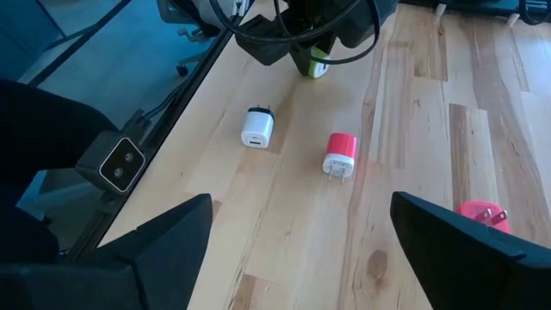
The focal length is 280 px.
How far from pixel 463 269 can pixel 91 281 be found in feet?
0.27

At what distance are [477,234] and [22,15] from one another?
236.1 cm

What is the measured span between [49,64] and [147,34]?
60.6cm

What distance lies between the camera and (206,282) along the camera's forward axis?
0.24m

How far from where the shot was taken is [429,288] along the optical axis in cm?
8.5

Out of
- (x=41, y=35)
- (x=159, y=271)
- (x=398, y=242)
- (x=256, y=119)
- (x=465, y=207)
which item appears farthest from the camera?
(x=41, y=35)

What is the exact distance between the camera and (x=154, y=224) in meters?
0.08

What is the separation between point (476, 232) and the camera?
7.2 cm

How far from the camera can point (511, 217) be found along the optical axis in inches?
10.46

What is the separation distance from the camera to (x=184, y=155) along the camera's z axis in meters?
0.31

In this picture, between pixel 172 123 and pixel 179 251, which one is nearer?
pixel 179 251

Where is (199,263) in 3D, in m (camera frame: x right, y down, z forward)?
(-0.028, 0.036, 0.094)

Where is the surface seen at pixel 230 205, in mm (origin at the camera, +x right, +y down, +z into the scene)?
(-51, 49, 277)

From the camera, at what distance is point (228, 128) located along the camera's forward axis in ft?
1.08

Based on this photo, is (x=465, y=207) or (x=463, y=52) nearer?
(x=465, y=207)

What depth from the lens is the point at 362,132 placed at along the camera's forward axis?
0.33m

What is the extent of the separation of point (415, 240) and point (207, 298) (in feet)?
0.65

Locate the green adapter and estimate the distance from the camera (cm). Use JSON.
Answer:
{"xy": [317, 66], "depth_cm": 36.3}
